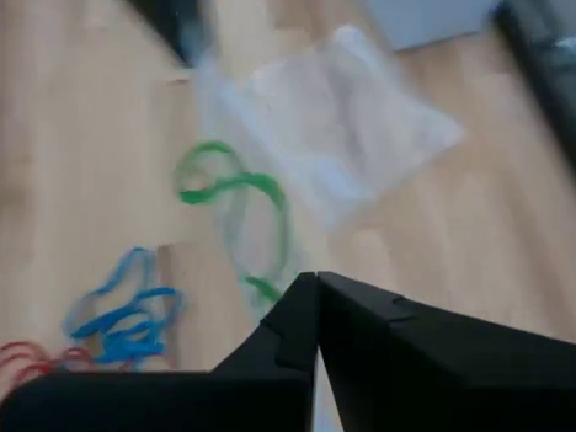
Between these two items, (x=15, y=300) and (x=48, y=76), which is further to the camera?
(x=48, y=76)

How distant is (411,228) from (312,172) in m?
0.09

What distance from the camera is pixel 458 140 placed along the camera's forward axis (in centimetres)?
36.1

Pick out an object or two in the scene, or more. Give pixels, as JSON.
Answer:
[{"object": "green band", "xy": [236, 206]}]

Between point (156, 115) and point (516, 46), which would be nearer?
point (156, 115)

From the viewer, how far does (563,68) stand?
1.273 feet

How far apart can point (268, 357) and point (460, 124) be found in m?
0.36

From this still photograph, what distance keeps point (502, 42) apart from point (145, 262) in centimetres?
40.6

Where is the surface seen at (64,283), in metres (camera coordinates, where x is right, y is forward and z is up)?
(-0.165, 0.286, -0.050)

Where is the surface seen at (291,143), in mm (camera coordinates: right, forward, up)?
(2, 346, 63)

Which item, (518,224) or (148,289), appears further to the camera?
(518,224)

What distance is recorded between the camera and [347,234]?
0.32 meters

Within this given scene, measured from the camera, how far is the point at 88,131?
33.7 cm

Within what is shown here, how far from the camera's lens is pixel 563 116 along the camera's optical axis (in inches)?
14.18

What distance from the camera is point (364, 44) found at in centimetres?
39.3

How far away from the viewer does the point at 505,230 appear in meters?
0.33

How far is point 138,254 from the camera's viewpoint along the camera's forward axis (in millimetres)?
299

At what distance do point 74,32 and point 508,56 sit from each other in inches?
16.92
